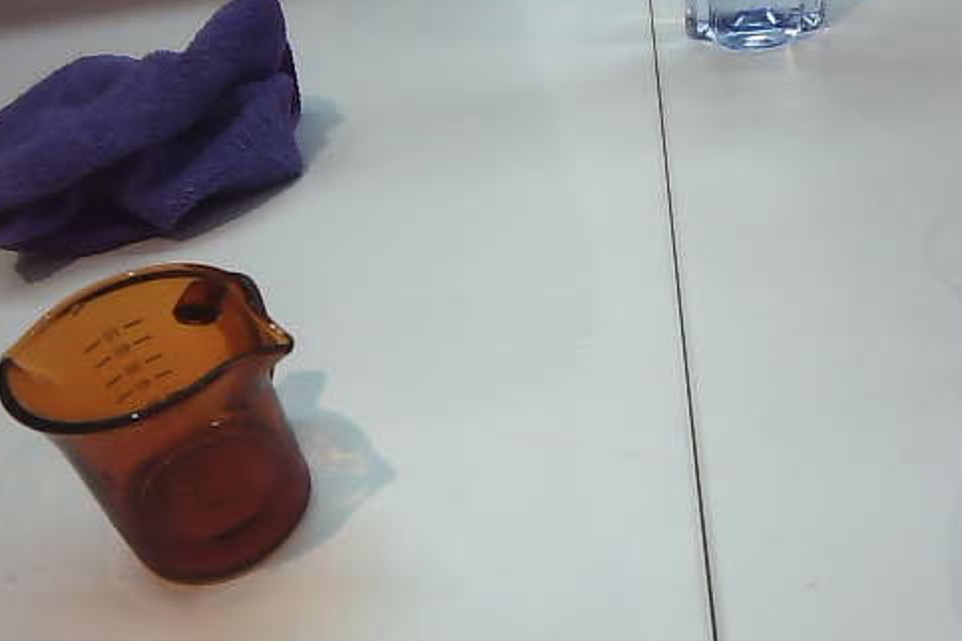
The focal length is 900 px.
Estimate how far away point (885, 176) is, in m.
0.32
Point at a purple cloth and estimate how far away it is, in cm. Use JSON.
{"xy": [144, 134], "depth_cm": 34.2}
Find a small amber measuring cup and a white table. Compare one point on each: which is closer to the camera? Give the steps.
Small amber measuring cup: at (158, 423), depth ≈ 19.3 cm
White table: at (500, 538), depth ≈ 22.9 cm
Depths: 19.3 < 22.9
Closer: small amber measuring cup
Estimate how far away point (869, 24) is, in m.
0.40
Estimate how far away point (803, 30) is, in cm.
40.5
